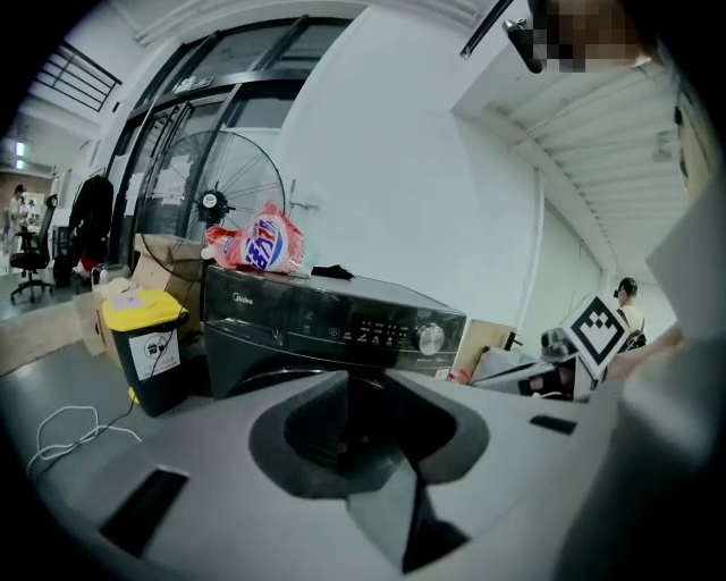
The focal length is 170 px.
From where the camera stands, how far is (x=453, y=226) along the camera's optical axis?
3.568 feet

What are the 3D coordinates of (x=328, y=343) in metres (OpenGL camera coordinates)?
(-0.067, -0.102, -0.319)

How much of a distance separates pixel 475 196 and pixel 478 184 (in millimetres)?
118

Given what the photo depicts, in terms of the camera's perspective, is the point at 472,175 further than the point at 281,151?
Yes

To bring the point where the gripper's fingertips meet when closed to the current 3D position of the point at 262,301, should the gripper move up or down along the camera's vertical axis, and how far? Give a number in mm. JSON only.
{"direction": "up", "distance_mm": 33}

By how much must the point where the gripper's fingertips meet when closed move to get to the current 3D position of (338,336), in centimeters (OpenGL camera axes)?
(-5.5, -3.4, -20.9)

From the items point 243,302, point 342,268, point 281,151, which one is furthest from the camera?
point 281,151

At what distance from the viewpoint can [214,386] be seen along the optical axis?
32.4 cm

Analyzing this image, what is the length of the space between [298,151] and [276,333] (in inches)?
46.27

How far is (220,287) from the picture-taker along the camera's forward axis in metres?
0.289

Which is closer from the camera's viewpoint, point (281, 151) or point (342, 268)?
point (342, 268)

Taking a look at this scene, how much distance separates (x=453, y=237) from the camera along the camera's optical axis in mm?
1101

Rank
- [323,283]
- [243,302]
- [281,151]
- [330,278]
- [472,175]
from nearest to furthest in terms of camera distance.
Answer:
[243,302]
[323,283]
[330,278]
[281,151]
[472,175]

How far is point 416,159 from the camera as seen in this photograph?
981 mm

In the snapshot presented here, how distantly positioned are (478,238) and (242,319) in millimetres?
1462

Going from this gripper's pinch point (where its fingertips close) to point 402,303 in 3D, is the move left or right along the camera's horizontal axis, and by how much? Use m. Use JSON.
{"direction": "right", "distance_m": 0.069}

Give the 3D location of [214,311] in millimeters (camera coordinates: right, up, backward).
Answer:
(-313, -44, -294)

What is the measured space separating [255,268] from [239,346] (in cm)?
17.1

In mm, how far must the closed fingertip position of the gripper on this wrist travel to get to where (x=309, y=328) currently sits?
230

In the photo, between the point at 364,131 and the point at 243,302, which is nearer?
the point at 243,302

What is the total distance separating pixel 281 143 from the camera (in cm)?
86.5

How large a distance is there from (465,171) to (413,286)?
3.232ft

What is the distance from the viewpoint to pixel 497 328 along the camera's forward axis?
126.8 centimetres

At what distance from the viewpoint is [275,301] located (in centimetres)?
30.0

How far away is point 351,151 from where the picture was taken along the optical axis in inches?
36.65

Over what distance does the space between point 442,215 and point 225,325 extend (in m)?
1.285

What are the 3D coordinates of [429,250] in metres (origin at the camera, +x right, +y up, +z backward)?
(0.446, 0.272, -1.094)
